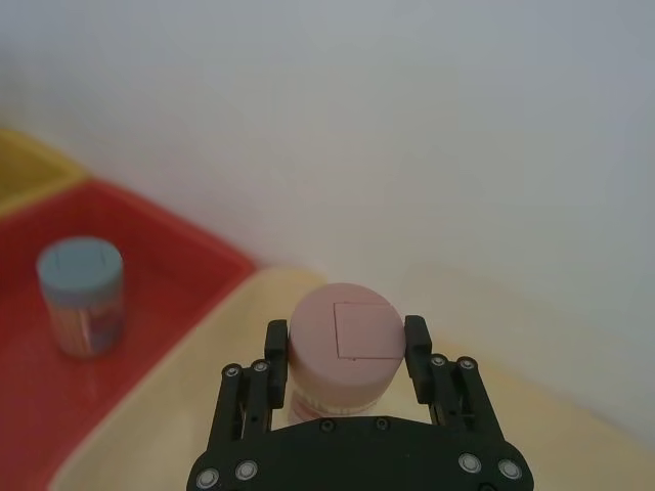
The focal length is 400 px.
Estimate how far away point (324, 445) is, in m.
0.104
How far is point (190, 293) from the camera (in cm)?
36.1
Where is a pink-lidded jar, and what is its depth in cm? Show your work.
Location: (342, 331)
Opposite edges: (289, 353), (403, 354)
Apparent size = √((403 − 289)² + (354 − 353)²) = 114 px
Actual size ≈ 4.4 cm
Distance from the camera = focal length × actual size ÷ apparent size = 400 × 4.4 ÷ 114 = 15.4 cm
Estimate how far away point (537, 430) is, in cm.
31.1
